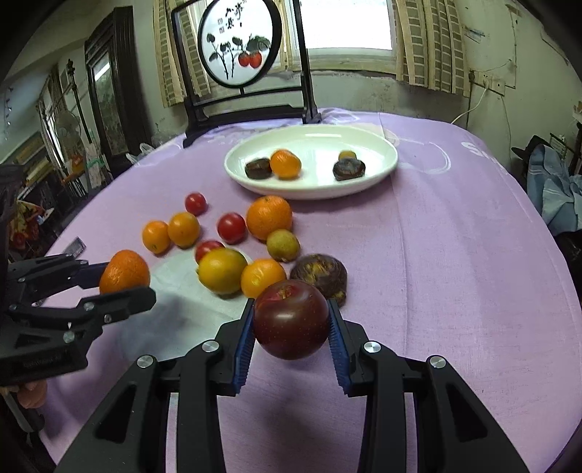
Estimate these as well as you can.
Query: Check whether the width of the dark red apple at (291, 312) is under 2 cm.
Result: No
Query: depth from camera for the white oval plate at (318, 145)
Result: 37.4 cm
